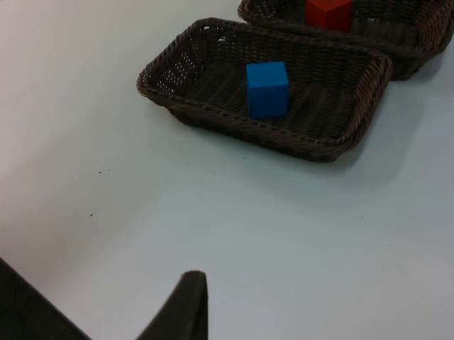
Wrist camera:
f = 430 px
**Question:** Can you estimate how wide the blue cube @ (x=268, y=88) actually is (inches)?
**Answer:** Roughly 2.0 inches

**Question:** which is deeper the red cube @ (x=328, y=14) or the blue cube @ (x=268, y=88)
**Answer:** The red cube

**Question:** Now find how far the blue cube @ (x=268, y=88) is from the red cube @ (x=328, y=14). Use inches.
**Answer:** Roughly 7.2 inches

